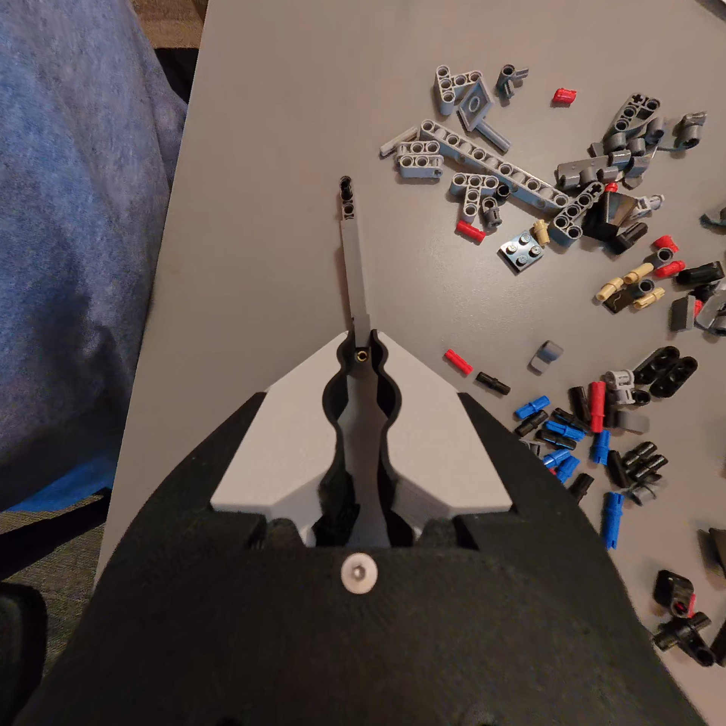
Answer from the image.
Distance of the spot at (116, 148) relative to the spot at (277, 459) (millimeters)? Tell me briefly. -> distance from the spot at (277, 459) to the spot at (116, 148) is roughly 183 mm
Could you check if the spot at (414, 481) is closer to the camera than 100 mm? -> yes
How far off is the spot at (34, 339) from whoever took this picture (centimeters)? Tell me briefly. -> The estimated depth of the spot at (34, 339) from the camera is 13.0 cm.
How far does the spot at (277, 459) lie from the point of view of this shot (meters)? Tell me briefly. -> Relative to the camera, the spot at (277, 459) sits at a depth of 0.073 m.
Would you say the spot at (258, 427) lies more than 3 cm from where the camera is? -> yes
